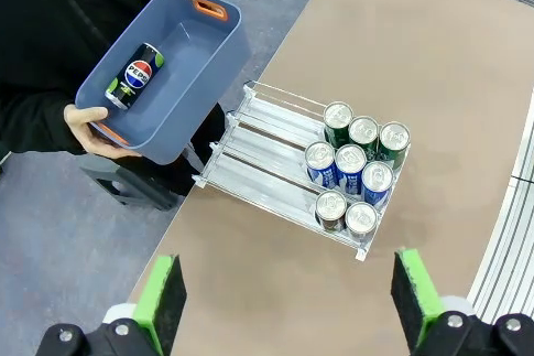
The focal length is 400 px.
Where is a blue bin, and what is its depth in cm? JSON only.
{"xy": [197, 34], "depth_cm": 71.5}
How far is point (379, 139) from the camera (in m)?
0.662
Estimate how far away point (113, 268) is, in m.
1.686
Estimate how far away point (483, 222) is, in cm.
69.9
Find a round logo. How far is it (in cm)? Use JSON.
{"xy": [139, 72], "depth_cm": 63.8}
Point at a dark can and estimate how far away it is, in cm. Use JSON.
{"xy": [337, 114], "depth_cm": 68.5}
